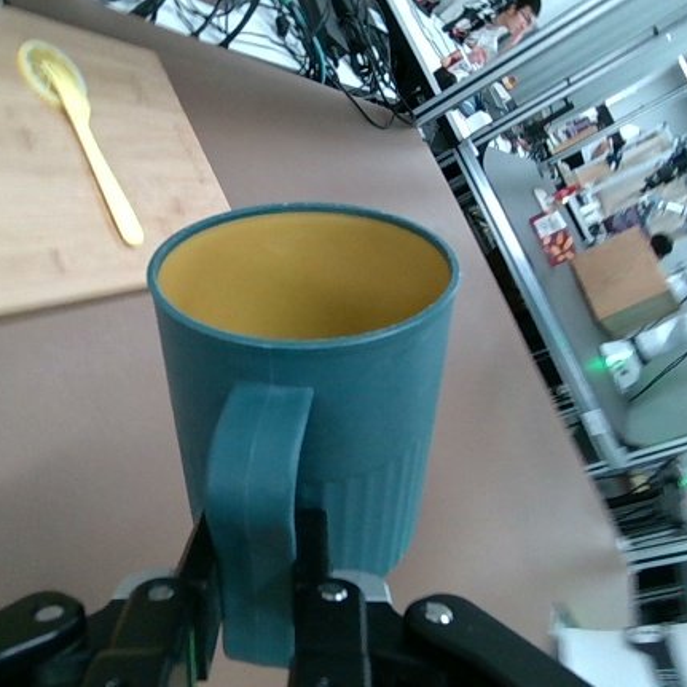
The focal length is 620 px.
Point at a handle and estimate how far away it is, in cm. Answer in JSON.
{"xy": [260, 427], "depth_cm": 12.4}
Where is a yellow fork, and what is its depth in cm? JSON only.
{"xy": [74, 98], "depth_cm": 47.9}
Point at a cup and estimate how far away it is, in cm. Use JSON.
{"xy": [303, 313], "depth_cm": 19.8}
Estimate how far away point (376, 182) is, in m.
1.075
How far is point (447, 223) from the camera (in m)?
1.347
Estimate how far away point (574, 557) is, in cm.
113.2
